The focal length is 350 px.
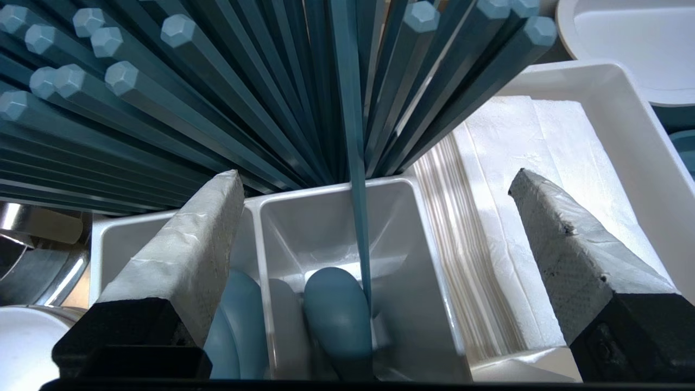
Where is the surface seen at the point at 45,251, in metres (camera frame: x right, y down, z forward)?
(-0.249, 0.041, 0.295)

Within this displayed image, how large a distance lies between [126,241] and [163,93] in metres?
0.098

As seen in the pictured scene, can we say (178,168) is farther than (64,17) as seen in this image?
Yes

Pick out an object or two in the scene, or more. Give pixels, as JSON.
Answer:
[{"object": "blue spoon", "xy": [336, 314]}]

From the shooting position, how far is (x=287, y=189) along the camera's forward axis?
176 mm

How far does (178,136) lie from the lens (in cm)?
11.3

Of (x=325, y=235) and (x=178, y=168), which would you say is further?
(x=325, y=235)

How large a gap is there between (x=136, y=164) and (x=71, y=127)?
0.024 metres

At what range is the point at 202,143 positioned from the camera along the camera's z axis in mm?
117

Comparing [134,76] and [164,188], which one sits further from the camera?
[164,188]

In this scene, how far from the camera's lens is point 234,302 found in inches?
8.28

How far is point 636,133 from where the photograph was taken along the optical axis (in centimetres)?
20.1

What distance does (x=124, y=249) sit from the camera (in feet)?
0.535

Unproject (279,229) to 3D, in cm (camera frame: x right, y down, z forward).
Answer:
(-3.6, 1.5, 19.3)

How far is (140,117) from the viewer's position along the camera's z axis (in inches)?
3.87

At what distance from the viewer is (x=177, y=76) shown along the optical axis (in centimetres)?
10.5

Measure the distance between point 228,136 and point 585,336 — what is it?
0.401ft

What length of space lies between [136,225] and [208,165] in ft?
0.183
